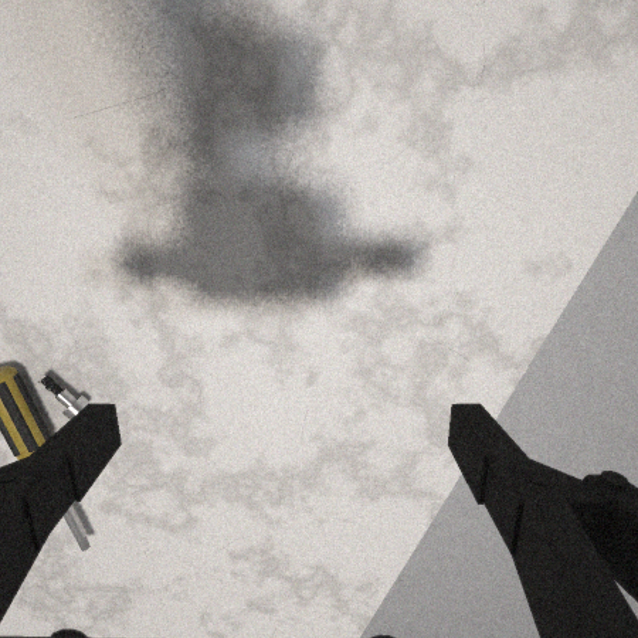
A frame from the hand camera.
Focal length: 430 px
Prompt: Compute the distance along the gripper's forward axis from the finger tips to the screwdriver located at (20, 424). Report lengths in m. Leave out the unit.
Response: 0.112

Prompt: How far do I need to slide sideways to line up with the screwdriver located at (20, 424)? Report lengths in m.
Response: 0.169 to the left

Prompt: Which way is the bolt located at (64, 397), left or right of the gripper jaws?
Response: left

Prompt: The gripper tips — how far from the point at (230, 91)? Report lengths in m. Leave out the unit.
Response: 0.179

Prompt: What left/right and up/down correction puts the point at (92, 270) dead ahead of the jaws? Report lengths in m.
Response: 0.121 to the left and 0.017 up

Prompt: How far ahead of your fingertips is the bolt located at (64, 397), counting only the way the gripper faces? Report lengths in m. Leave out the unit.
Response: 0.123

